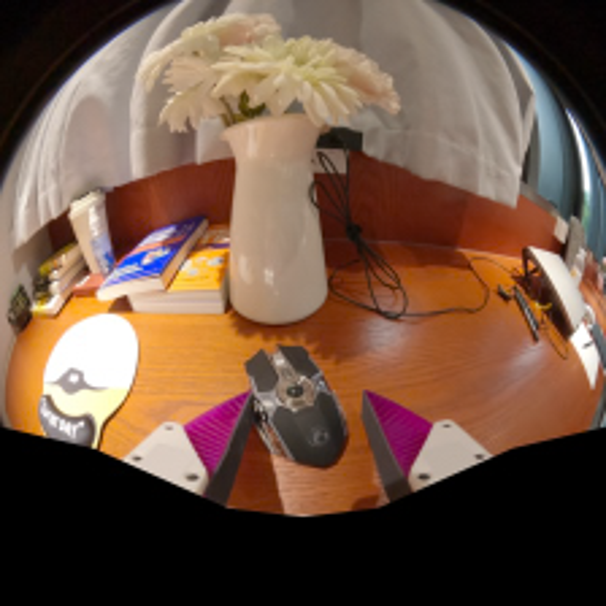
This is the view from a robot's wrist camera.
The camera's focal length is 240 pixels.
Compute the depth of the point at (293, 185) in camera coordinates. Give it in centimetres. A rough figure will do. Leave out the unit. 21
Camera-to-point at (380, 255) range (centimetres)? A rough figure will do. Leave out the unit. 42
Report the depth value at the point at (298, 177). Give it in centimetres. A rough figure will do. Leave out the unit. 20
